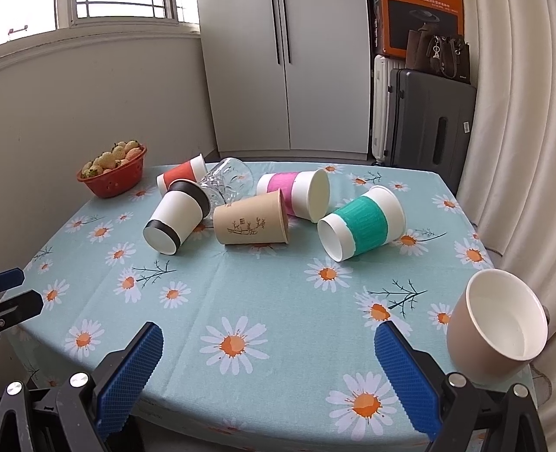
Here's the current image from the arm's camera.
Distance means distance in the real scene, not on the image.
What is the Euclidean distance between the point at (295, 201) and the point at (284, 333)?
18.0 cm
i need the depth for the point at (477, 359)
14.6 cm
How far away does the point at (334, 443) sit from the point where this was shot?
15.4 cm
Estimate the distance that separates the point at (334, 443) and the point at (307, 108).
164.6 cm
Give me the depth of the point at (207, 62).
142.7 cm
is the point at (307, 108) further away than 100 cm from cam
yes
Tell me the distance between the camera and the point at (284, 333).
24.1 cm
whether the point at (295, 201) is farther from the viewer than the point at (124, 188)
no
